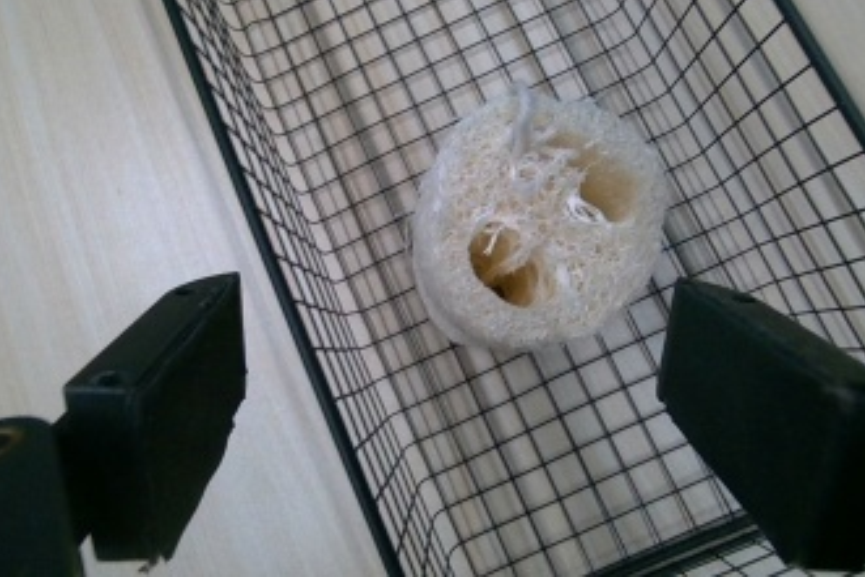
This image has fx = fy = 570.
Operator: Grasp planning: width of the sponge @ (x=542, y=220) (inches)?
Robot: ~2.4 inches
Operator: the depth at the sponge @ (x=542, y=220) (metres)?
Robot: ~0.137 metres
